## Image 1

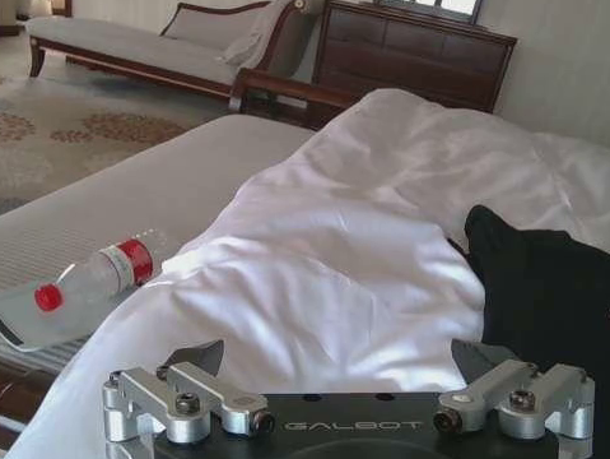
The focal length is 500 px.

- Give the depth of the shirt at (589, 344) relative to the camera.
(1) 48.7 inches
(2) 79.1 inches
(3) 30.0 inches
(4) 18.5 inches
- (4)
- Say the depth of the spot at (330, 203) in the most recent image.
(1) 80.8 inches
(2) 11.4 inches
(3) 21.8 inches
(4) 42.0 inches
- (3)
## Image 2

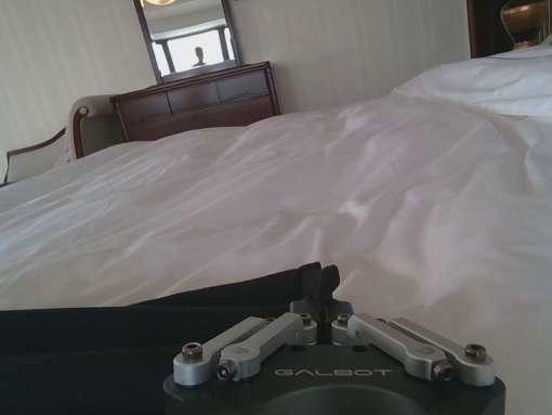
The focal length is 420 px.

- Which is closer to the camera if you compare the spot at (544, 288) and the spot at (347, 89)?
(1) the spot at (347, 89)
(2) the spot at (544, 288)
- (2)
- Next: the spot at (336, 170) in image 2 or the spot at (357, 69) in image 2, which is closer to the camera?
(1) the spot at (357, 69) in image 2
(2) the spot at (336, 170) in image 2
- (2)
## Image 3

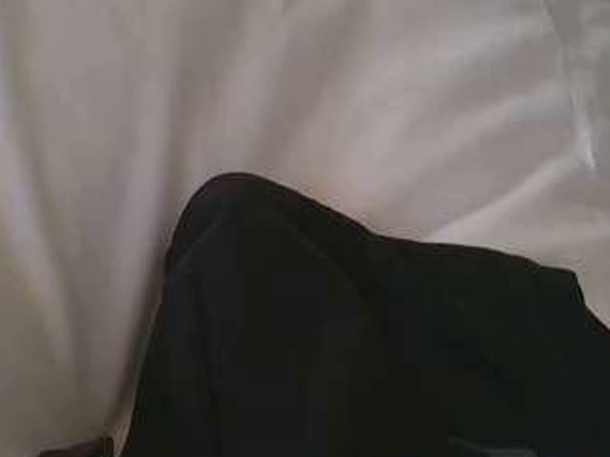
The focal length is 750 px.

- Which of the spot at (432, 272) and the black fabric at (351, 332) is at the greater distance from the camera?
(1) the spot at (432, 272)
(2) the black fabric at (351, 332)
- (1)
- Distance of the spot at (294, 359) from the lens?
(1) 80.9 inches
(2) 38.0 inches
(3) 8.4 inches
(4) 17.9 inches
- (3)
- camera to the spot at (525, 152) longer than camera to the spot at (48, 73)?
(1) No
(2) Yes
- (2)
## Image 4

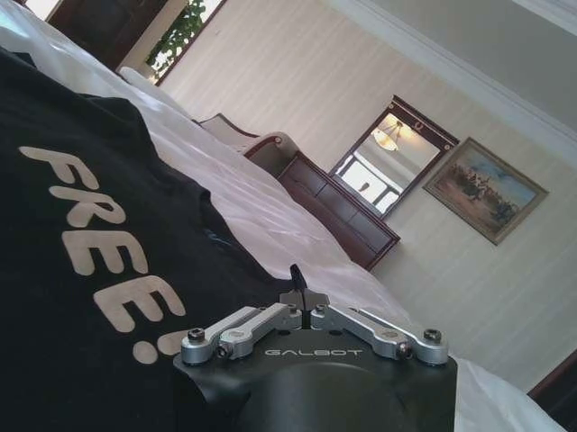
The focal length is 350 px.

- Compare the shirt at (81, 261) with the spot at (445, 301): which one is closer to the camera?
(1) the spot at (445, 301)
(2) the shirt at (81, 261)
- (2)
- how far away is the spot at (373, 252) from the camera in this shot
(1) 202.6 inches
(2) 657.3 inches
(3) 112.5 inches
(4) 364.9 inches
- (3)
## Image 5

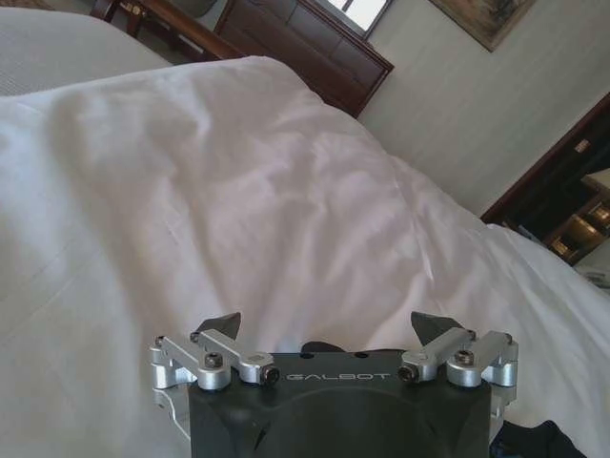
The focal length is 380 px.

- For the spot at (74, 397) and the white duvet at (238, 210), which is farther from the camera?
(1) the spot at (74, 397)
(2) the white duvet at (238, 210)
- (2)
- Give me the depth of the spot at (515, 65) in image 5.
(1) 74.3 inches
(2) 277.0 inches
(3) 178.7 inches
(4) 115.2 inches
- (4)
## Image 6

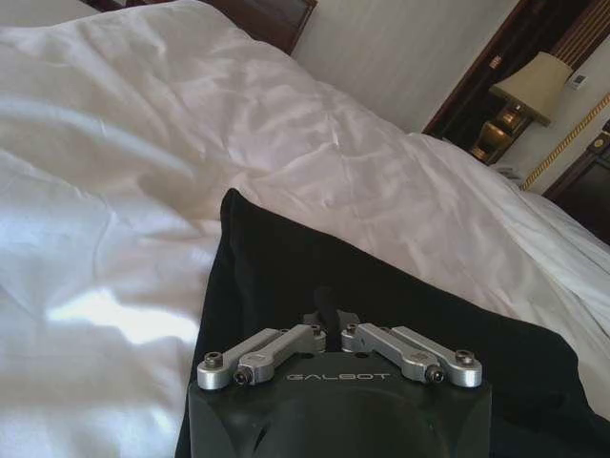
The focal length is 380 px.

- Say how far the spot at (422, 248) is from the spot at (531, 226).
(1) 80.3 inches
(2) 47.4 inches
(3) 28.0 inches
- (3)
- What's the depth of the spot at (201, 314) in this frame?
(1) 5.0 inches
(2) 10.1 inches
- (2)
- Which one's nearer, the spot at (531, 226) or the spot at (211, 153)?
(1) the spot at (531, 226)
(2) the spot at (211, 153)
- (2)
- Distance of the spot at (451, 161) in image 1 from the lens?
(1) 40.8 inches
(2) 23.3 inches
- (1)
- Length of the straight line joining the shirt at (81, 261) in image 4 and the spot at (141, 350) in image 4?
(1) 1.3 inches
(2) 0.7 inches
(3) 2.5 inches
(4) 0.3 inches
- (3)
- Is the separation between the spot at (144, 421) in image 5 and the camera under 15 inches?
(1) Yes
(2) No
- (1)
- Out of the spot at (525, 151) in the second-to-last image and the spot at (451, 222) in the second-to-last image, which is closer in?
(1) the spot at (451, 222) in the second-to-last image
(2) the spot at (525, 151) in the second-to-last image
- (1)
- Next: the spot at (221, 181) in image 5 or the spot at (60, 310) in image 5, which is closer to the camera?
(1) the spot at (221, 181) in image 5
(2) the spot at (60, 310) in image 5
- (2)
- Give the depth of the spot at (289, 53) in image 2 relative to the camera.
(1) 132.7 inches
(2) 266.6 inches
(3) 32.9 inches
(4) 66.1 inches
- (1)
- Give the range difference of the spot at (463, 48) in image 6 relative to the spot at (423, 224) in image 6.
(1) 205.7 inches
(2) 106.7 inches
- (2)
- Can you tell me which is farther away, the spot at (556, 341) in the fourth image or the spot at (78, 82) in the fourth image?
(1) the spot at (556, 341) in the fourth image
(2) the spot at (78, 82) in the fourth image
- (1)
